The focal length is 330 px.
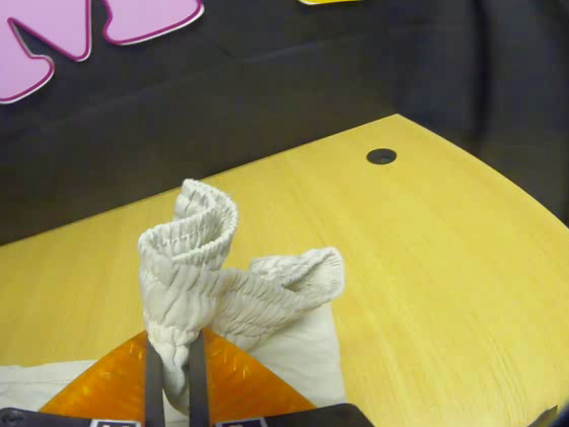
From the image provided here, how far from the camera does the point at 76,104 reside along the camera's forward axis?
398 millimetres

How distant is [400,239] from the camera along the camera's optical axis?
1.309ft

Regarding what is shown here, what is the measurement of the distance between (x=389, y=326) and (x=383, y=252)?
0.11 meters

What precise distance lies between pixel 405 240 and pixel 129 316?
0.37 meters

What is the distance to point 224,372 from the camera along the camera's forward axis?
0.336 ft

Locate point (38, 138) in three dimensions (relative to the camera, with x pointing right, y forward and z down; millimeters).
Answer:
(-395, 406, -141)

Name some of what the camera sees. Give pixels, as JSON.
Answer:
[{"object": "ribbed elastic waist", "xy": [191, 267]}]

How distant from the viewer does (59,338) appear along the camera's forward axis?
337 mm

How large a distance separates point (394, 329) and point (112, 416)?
0.29 meters

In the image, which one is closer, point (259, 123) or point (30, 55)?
point (30, 55)

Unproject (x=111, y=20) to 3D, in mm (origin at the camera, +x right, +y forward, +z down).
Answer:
(-212, 324, -303)

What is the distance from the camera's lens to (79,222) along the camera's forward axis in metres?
0.58

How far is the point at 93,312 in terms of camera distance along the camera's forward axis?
376mm

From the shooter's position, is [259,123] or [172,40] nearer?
[172,40]

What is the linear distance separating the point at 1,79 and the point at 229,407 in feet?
1.74

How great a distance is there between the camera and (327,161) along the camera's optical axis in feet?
1.94

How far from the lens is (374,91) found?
0.64 metres

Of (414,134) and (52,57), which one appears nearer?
(52,57)
